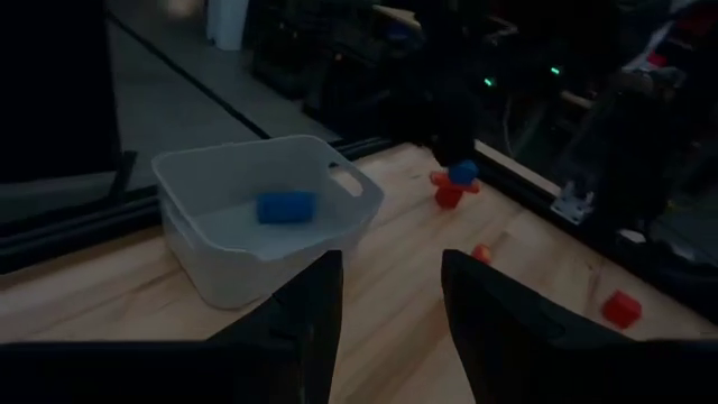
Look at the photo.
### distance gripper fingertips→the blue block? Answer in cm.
I'd put it at 32.0 cm.

